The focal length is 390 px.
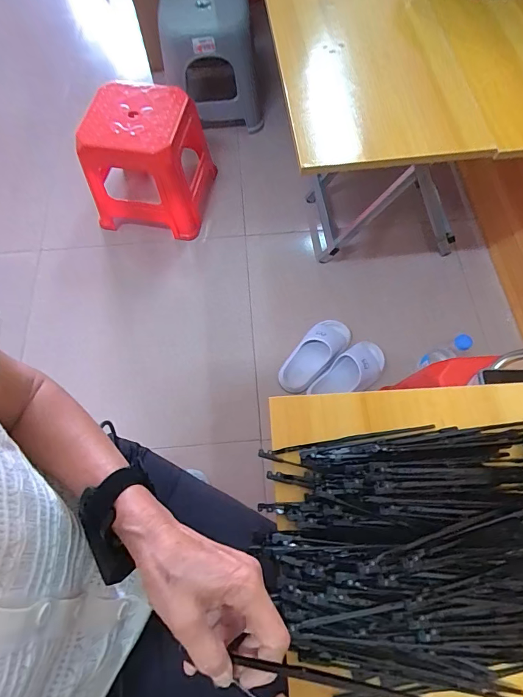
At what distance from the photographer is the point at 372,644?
322mm

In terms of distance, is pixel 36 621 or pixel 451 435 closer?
pixel 36 621

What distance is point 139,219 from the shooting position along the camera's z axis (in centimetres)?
103.9

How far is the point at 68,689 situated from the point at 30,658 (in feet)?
0.275

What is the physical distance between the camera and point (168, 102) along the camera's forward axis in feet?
2.956

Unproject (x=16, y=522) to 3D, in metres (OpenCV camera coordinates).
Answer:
(-0.160, 0.114, 0.257)

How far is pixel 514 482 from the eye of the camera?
1.296 feet

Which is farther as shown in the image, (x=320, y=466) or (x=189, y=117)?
(x=189, y=117)

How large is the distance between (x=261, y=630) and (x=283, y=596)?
0.273ft

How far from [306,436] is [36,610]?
0.867ft

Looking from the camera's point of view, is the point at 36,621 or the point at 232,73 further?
the point at 232,73

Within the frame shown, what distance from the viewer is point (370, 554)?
33.7cm

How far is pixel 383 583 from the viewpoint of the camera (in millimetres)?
325

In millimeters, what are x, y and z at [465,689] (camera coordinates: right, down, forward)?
(167, 280, 322)

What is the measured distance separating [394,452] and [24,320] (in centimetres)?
100.1

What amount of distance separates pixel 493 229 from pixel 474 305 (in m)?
0.395

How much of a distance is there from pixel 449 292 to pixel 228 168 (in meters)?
0.853

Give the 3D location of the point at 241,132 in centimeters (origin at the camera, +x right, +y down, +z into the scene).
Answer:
(-6.8, -71.8, 130.3)

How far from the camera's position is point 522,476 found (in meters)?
0.402

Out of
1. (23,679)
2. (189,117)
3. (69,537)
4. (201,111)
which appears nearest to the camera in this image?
(23,679)

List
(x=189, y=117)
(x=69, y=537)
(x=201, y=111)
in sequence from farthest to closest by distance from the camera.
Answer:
(x=201, y=111), (x=189, y=117), (x=69, y=537)

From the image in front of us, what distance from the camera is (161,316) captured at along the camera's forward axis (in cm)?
107.1

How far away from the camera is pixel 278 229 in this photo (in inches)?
45.88
